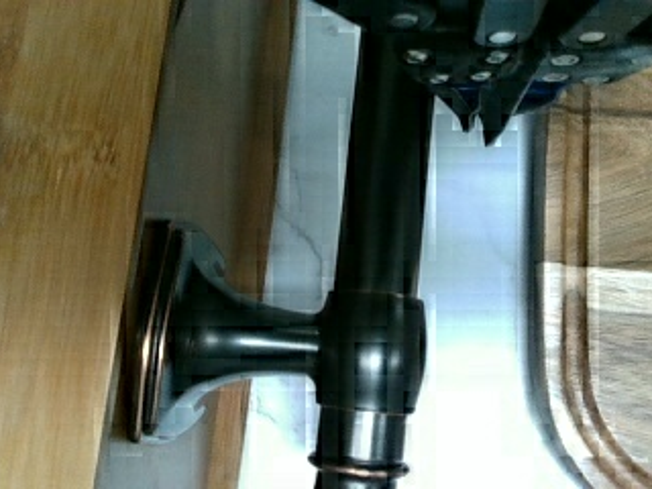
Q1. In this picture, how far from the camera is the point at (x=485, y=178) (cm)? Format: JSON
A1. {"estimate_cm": 23.6}

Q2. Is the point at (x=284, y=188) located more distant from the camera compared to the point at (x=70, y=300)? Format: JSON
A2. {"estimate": true}

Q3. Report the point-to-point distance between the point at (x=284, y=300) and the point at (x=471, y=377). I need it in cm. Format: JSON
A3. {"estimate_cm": 7.4}

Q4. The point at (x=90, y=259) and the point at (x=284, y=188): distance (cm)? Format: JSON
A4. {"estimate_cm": 13.4}

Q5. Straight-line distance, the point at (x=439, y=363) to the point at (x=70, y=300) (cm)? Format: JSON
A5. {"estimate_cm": 14.6}

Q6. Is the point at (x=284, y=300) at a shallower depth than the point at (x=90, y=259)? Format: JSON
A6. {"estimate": false}

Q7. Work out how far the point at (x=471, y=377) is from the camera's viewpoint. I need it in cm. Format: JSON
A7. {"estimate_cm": 22.5}

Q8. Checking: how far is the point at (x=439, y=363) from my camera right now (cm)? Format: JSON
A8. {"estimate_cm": 22.6}

